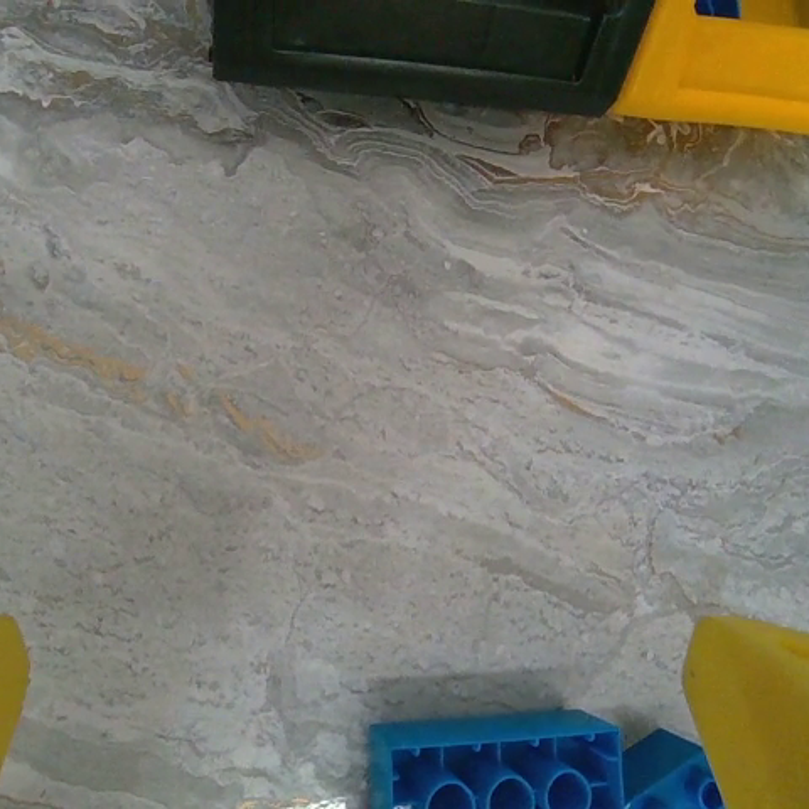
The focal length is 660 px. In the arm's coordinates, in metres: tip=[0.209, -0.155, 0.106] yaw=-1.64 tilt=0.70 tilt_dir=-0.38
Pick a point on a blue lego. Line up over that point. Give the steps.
Blue lego: pixel (548, 759)
Spot straight below the gripper: (271, 603)
Gap right in the picture ≈ 0.072 m
Gap up in the picture ≈ -0.040 m
Picture right, in the arm's axes = (cos(yaw), sin(yaw)) = (cos(-1.64), sin(-1.64)) = (-0.069, -0.998)
Picture up, in the arm's axes = (-sin(yaw), cos(yaw)) = (0.998, -0.069)
Move = gap right × picture right + gap up × picture up = 0.072 × (-0.069, -0.998) + (-0.040) × (0.998, -0.069) = (-0.045, -0.069) m
Target = tip + move = (0.209, -0.155) + (-0.045, -0.069) = (0.164, -0.224) m
Length of the move = √((-0.045)² + (-0.069)²) = 0.082 m
Lined up before moving (within 0.02 m)? 0.082 ≥ 0.02, so no
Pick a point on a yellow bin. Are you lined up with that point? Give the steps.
Yellow bin: pixel (792, 66)
Spot straight below the gripper: (271, 603)
Gap right in the picture ≈ 0.152 m
Gap up in the picture ≈ 0.160 m
Picture right, in the arm's axes = (cos(yaw), sin(yaw)) = (cos(-1.64), sin(-1.64)) = (-0.069, -0.998)
Picture up, in the arm's axes = (-sin(yaw), cos(yaw)) = (0.998, -0.069)
Move = gap right × picture right + gap up × picture up = 0.152 × (-0.069, -0.998) + 0.160 × (0.998, -0.069) = (0.149, -0.163) m
Target = tip + move = (0.209, -0.155) + (0.149, -0.163) = (0.358, -0.318) m
Length of the move = √(0.149² + (-0.163)²) = 0.221 m
Lined up (within 0.02 m)? 0.221 ≥ 0.02, so no
